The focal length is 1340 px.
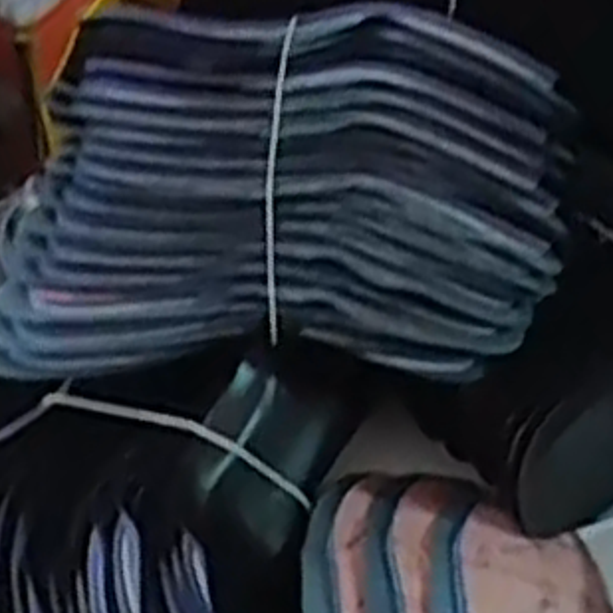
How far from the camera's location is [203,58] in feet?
2.167

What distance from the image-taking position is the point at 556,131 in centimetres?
63.5

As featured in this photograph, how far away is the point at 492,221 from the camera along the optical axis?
0.627m

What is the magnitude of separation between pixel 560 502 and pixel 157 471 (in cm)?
25.5

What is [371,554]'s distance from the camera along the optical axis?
2.132 feet

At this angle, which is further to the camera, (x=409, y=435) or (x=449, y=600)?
(x=409, y=435)

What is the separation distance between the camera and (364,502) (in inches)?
26.91

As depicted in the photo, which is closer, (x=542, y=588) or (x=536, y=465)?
(x=542, y=588)

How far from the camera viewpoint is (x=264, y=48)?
2.146 ft

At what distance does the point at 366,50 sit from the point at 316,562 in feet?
0.804

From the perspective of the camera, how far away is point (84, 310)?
67.5 cm

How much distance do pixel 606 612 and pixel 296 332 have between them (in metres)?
0.209

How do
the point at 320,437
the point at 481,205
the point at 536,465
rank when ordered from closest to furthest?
the point at 481,205, the point at 320,437, the point at 536,465

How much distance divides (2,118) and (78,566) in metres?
0.319

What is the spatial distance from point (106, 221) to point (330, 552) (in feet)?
0.651

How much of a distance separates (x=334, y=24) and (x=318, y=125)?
0.155 ft

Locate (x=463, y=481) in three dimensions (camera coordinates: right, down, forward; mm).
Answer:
(82, 92, 702)

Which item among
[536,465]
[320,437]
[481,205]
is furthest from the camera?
[536,465]

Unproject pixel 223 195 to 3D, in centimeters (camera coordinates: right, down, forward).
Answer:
(-4.0, -5.3, 64.5)

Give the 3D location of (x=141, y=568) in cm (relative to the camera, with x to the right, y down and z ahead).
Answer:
(-7.6, 12.1, 60.7)

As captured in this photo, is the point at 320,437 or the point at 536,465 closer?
the point at 320,437

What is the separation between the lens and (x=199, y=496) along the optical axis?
24.86 inches

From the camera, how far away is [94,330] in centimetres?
67.6
